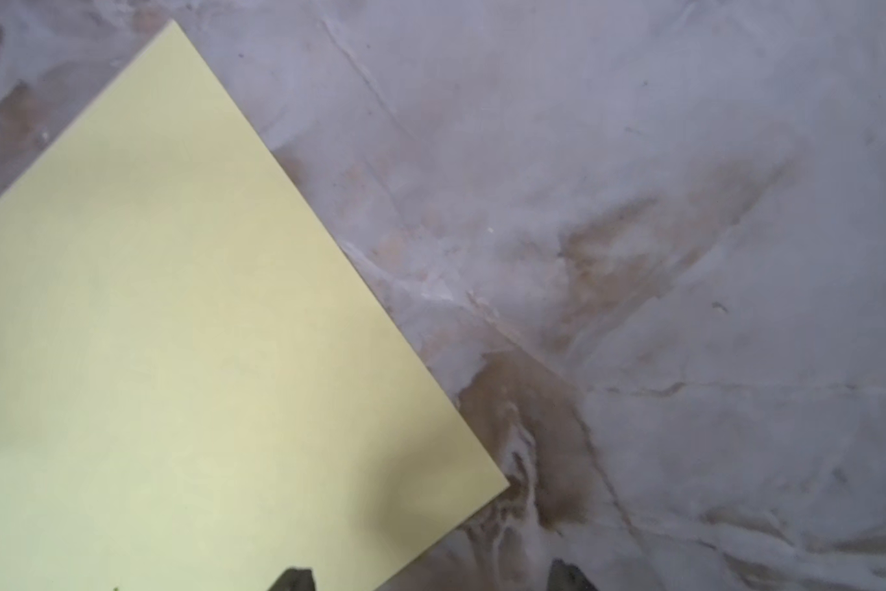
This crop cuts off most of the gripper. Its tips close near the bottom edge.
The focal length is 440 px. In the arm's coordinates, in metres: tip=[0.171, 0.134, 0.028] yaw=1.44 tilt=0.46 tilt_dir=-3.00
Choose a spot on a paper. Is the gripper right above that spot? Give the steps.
Paper: at (155, 358)
Where the gripper would land: (445, 547)
Gap right in the image ~ -0.081 m
Gap up in the image ~ 0.045 m
Image right, in the arm's axes = (cos(yaw), sin(yaw)) = (cos(1.44), sin(1.44)) = (0.130, 0.991)
Image up, in the arm's axes = (-sin(yaw), cos(yaw)) = (-0.991, 0.130)
Move = gap right * image right + gap up * image up = -0.081 * (0.130, 0.991) + 0.045 * (-0.991, 0.130) = (-0.055, -0.074) m
New position = tip + move = (0.171, 0.134) + (-0.055, -0.074) = (0.116, 0.060) m
Length of the move = sqrt((-0.055)**2 + (-0.074)**2) = 0.092 m
Lined up (within 0.02 m)? 0.092 >= 0.02, so no
